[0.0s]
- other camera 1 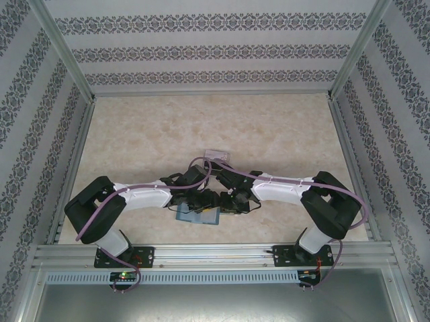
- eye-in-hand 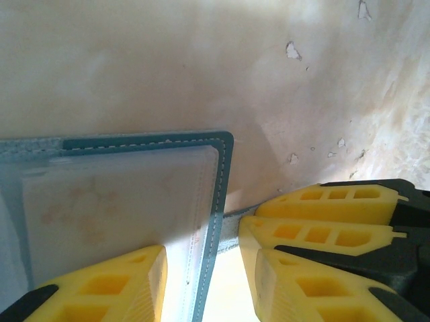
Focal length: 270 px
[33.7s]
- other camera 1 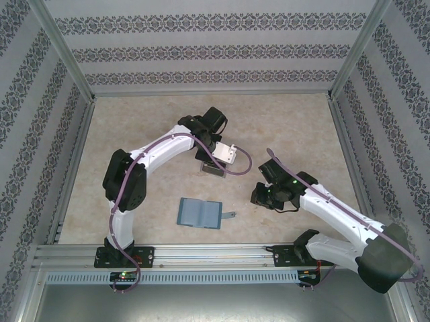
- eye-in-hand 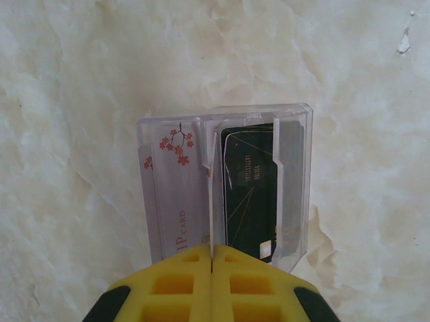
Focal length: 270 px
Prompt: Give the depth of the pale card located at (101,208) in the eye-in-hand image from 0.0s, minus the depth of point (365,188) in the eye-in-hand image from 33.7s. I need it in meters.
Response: -0.084 m

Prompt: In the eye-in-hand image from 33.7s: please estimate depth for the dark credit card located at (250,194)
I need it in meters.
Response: About 0.126 m

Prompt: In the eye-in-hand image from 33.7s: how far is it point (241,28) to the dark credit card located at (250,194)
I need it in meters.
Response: About 0.106 m

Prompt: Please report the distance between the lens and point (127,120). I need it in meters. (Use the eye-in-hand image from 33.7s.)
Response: About 0.204 m

